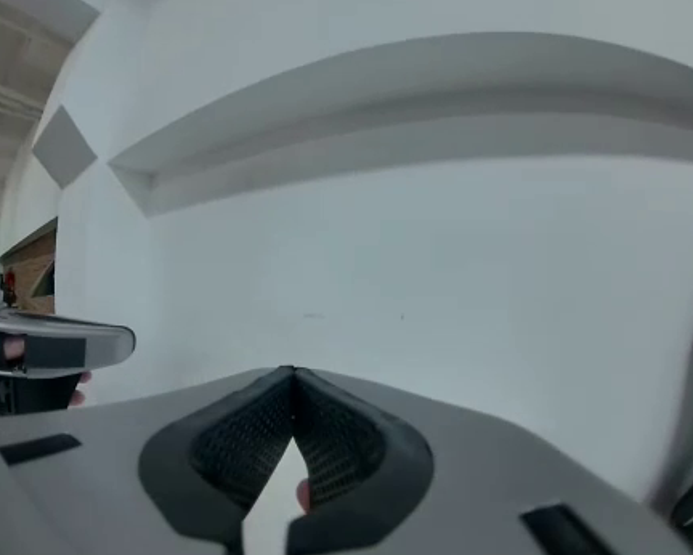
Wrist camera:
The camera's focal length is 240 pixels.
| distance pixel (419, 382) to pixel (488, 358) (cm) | 12.9 |
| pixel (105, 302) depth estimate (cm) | 46.1 |
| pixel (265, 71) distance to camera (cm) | 31.2 |
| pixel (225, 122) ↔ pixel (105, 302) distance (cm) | 57.1 |
